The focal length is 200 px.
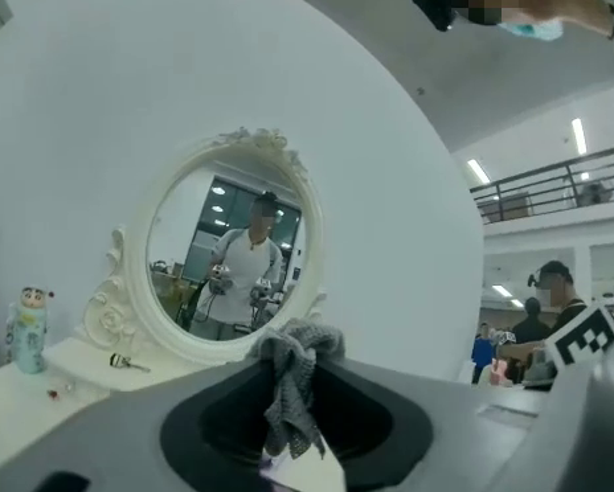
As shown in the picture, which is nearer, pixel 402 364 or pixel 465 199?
pixel 402 364

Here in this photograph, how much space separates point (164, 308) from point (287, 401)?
510 mm

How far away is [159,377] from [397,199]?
3.393ft

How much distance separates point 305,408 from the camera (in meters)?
0.09

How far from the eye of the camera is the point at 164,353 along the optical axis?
383mm

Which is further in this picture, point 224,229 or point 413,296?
point 413,296

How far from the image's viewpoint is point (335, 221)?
66.1 centimetres

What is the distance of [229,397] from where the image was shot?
0.06 metres

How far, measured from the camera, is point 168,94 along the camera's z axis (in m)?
0.45

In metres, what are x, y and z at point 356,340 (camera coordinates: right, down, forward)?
(0.181, 0.331, 0.659)

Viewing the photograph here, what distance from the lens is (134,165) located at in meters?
0.40

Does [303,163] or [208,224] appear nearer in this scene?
[208,224]

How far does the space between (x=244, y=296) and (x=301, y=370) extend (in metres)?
0.49

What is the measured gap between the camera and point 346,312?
2.118 ft

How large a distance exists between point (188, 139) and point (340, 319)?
717mm

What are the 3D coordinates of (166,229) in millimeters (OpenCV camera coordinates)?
(-376, -51, 461)

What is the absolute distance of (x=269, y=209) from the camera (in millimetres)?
606

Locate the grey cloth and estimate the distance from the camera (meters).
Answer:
[291, 382], 0.091 meters
